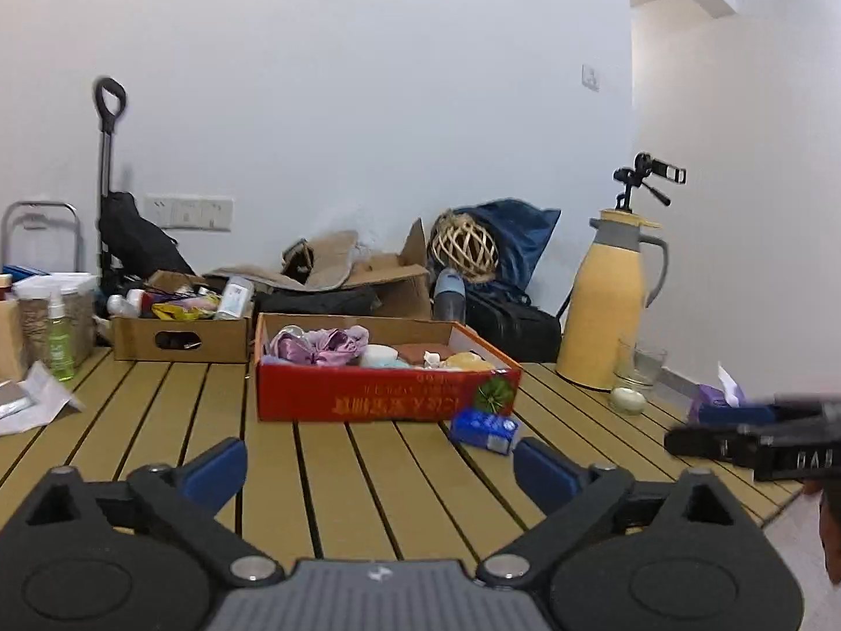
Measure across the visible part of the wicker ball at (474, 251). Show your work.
True span ≈ 20.0 cm
Opposite edges: (435, 227), (496, 265)
Span in the image = √((496 - 435)² + (265 - 227)²) = 72 px
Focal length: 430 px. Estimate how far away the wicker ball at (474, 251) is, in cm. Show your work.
Distance = focal length · true span / span in the image = 430 · 20.0 / 72 = 119.4 cm
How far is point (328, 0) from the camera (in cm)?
97.2
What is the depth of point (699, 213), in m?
1.802
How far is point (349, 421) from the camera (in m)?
0.487
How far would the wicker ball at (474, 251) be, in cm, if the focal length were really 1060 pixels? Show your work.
Distance = focal length · true span / span in the image = 1060 · 20.0 / 72 = 294.4 cm
